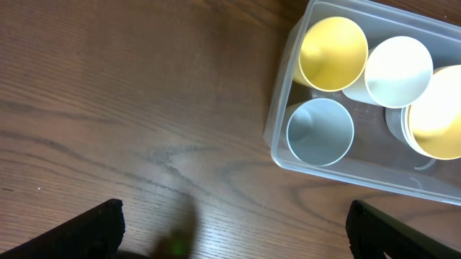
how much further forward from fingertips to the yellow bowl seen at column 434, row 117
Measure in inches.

About 9.3 inches.

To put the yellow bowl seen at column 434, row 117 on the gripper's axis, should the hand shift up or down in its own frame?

Down.

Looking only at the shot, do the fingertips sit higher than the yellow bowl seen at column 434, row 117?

No.

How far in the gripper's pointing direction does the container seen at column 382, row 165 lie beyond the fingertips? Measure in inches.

About 9.1 inches.

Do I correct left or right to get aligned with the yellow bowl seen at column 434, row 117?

Right.

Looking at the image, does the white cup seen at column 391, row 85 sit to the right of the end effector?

Yes.

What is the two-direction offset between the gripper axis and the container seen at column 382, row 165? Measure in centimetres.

Right: 23.3 centimetres / down: 13.8 centimetres.

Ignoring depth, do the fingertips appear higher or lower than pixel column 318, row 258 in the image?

Higher.

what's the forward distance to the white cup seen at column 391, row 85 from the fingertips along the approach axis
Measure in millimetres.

About 194 millimetres.

